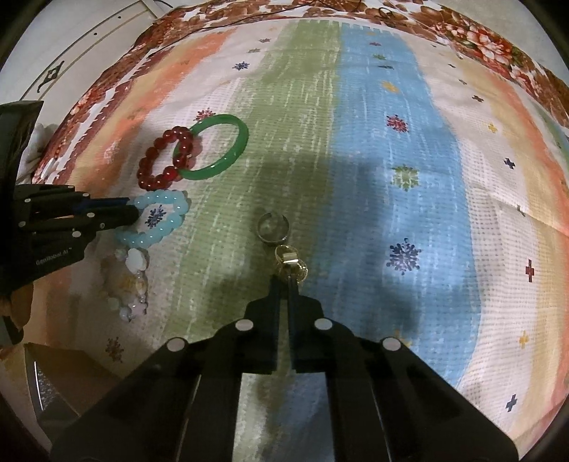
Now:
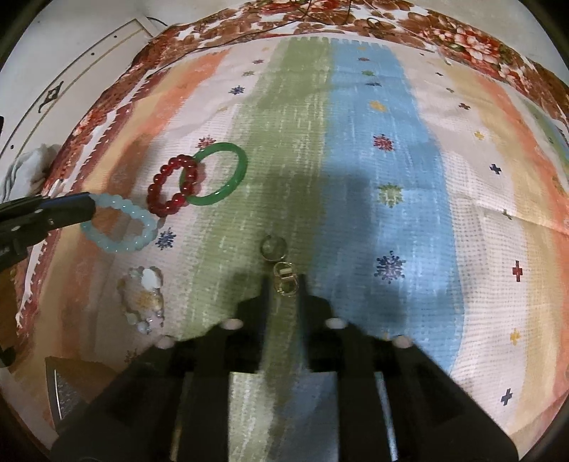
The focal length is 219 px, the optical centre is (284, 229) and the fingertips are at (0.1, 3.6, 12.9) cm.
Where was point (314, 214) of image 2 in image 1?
[321, 193]
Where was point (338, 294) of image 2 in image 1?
[345, 285]
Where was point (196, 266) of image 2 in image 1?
[185, 246]
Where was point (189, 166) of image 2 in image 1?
[184, 137]
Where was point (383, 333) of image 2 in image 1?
[393, 331]
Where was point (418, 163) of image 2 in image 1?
[434, 147]
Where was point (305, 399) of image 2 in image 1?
[303, 405]
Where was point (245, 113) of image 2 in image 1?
[248, 87]
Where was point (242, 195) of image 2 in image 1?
[240, 169]
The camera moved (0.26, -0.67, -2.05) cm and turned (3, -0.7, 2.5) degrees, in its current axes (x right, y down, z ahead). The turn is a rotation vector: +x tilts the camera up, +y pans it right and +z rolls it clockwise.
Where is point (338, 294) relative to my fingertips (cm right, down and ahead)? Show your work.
In image 1: (345, 285)
Lens distortion: small
Without the rotation = (345, 285) rotated by (-3, 0.7, -2.5) degrees = (351, 295)
Shift in x = 351 - 338 = 13 px
Pixels from centre = 351 - 284 = 67 px
Depth = (focal length × move right - pixels from centre × move ahead) / shift = (219 × 0.26 - 67 × (-2.05)) / 13 = (56.94 - (-137.35)) / 13 = 194.29 / 13 = 14.9 cm
Right of the camera ≈ 3.8 cm
Down from the camera ≈ 4.6 cm
From the fingertips = (right, down, depth) - fingertips = (3.8, 4.6, 14.9) - (0.1, 3.6, 12.9) = (3.7, 1.0, 2.0) cm
Between the fingers? no
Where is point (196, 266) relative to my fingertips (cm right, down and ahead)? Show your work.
In image 1: (185, 246)
Lens distortion: small
Without the rotation = (185, 246) rotated by (-3, 0.7, -2.5) degrees = (189, 262)
Shift in x = 189 - 196 = -7 px, too small to triangulate
Depth ≈ 16.3 cm
Right of the camera ≈ -7.0 cm
Down from the camera ≈ 2.9 cm
From the fingertips = (right, down, depth) - fingertips = (-7.0, 2.9, 16.3) - (0.1, 3.6, 12.9) = (-7.1, -0.7, 3.4) cm
Between the fingers? no
